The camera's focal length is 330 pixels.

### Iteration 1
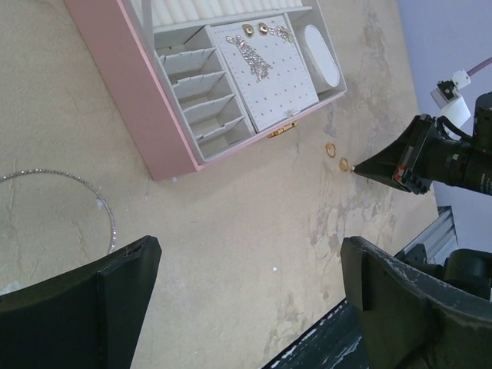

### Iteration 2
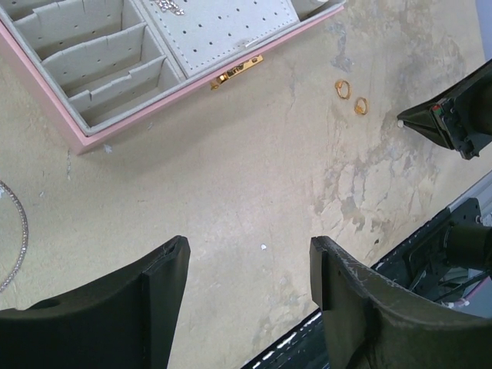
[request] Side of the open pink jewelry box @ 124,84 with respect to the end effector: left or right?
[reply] Left.
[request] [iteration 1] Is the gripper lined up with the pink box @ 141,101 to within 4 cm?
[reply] No.
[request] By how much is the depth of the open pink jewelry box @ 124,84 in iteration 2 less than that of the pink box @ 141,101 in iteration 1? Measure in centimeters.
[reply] 7.1 cm.
